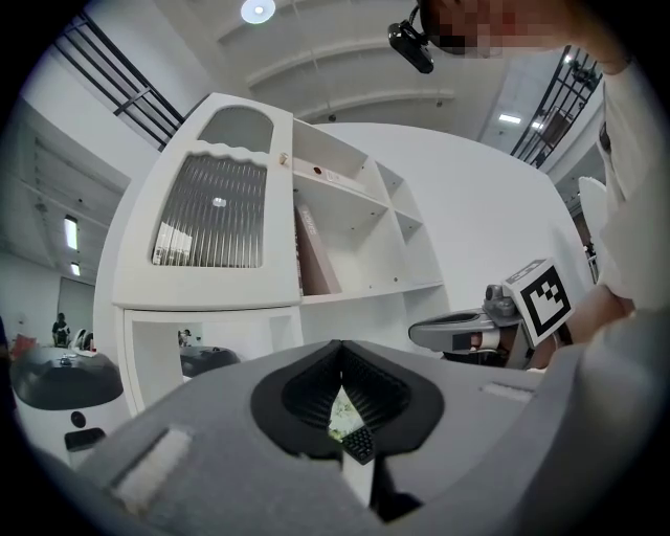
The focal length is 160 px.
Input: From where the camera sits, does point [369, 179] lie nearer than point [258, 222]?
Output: no
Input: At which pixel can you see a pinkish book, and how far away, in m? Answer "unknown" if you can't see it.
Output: [314, 251], 0.406 metres
